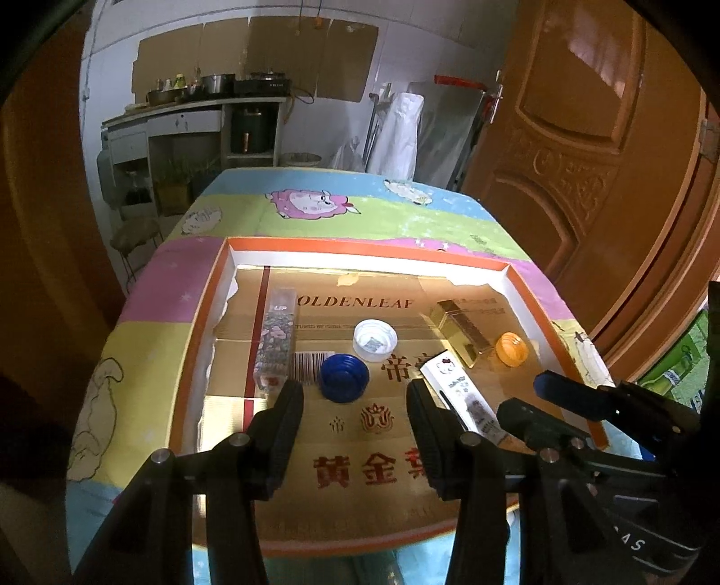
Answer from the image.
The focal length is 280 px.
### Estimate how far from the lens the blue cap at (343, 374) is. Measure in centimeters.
roughly 16.3 centimeters

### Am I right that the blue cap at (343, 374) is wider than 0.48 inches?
yep

